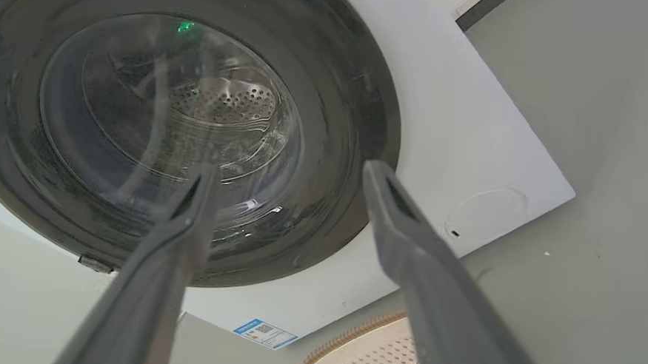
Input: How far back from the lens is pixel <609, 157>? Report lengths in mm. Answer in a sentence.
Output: In this image, the depth of pixel <609, 157> is roughly 572mm.
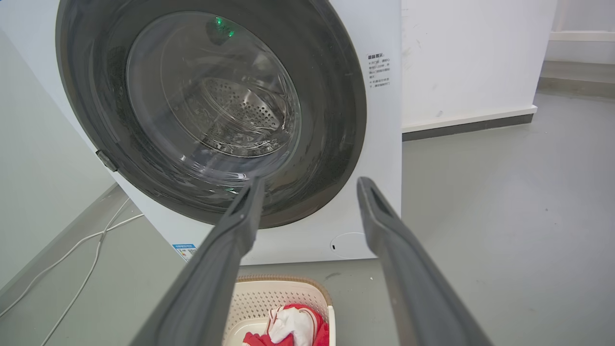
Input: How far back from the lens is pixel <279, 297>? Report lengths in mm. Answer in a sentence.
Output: In this image, the depth of pixel <279, 297> is roughly 532mm.
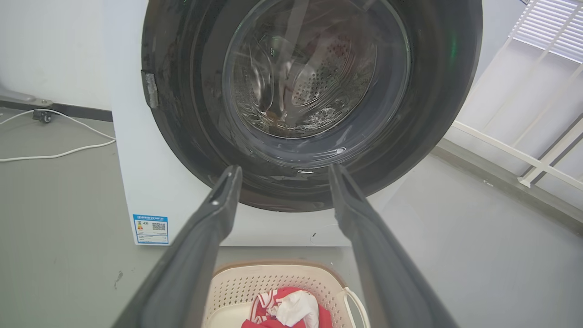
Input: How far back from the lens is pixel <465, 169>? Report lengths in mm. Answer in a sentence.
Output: In this image, the depth of pixel <465, 169> is roughly 1528mm.
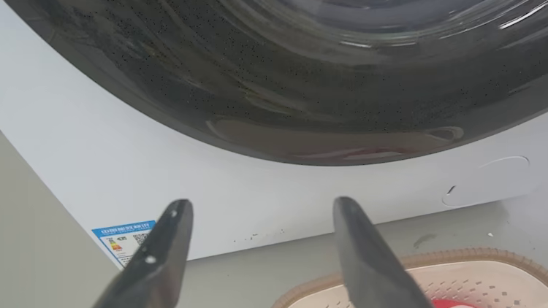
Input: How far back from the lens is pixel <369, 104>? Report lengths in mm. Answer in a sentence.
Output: In this image, the depth of pixel <369, 104> is roughly 289mm.
